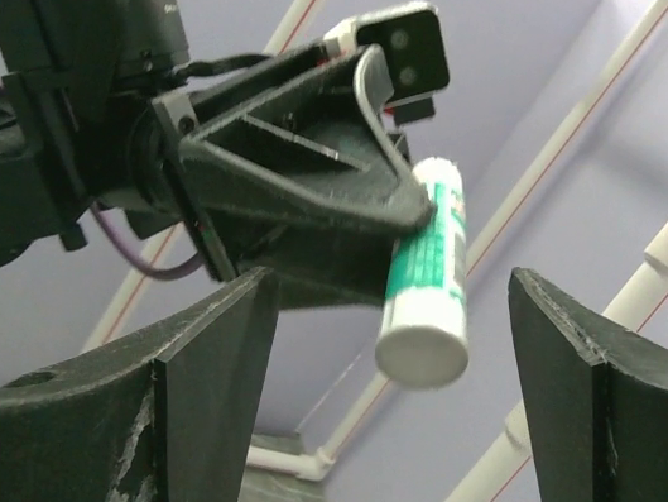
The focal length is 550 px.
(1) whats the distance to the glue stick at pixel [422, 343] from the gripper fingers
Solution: Approx. 3.9cm.
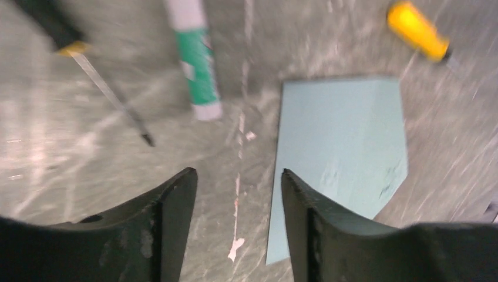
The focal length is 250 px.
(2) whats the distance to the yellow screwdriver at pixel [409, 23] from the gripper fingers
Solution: Approx. 20.3cm.
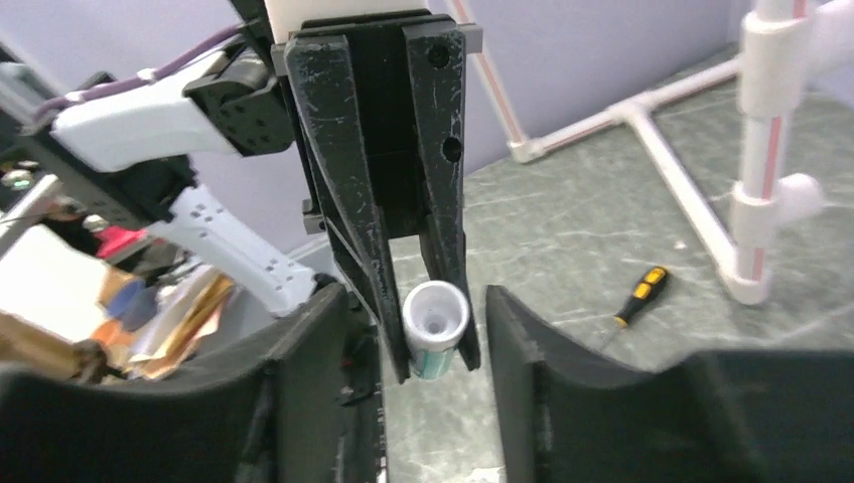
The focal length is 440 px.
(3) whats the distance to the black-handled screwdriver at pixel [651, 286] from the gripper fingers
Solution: Approx. 43.7cm.
